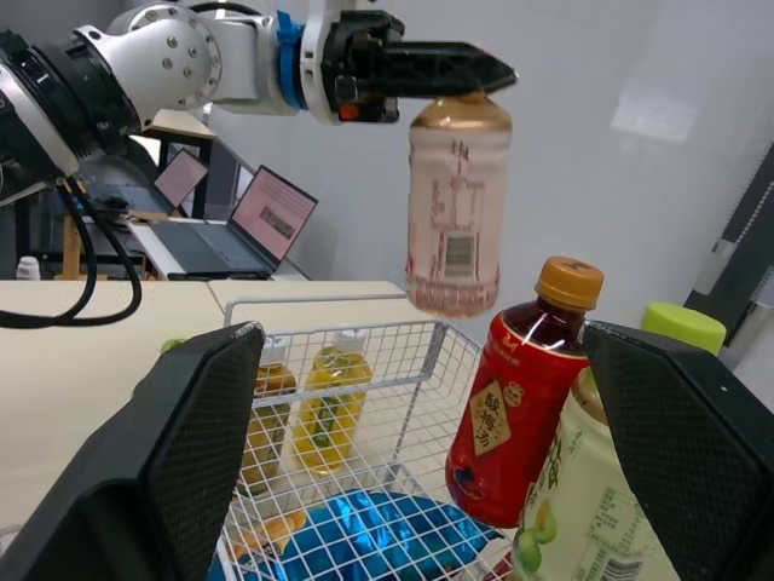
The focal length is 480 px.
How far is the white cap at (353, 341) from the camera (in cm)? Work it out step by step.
Actual size ≈ 3.0 cm
Edges: (334, 341), (364, 341)
Apparent size = 364 - 334 = 30 px
Depth = focal length × actual size / apparent size = 480 × 3.0 / 30 = 48.0 cm
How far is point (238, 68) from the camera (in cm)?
30.6
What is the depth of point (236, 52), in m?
0.300
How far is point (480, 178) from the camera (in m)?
0.270
